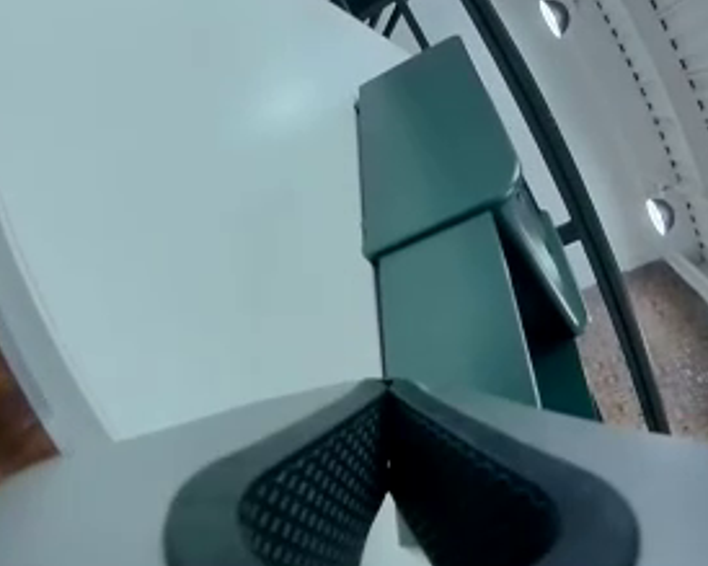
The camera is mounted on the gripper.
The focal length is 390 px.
Tell me the distance from the viewpoint to the point @ [450, 241]. [feet]
=> 0.5
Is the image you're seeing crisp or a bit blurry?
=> A bit blurry
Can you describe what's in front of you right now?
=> My two dark gripper fingers, with textured inner pads, meet at the bottom of the view. Beyond them is a green, box-like object with rounded edges against a large, smooth, pale surface. A dark curved bar, a brick wall and a white ceiling with round lights are visible on the right.
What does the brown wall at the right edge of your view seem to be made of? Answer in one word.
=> Brick
